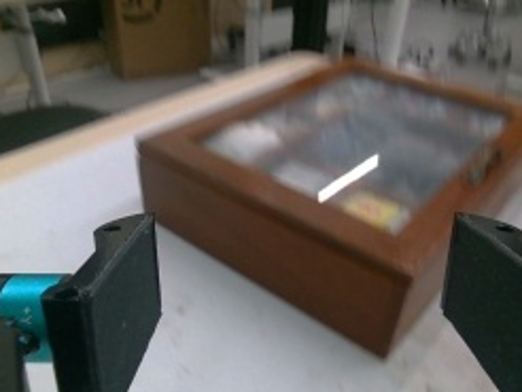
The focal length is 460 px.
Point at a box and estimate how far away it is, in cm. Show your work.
Pixel: (155, 13)
Opposite edges: (107, 31), (209, 31)
Apparent size = 209 - 107 = 102 px
Actual size ≈ 53.7 cm
Depth = focal length * actual size / apparent size = 460 * 53.7 / 102 = 242.2 cm
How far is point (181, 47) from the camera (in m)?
2.515
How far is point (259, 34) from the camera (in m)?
2.176
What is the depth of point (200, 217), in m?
0.282
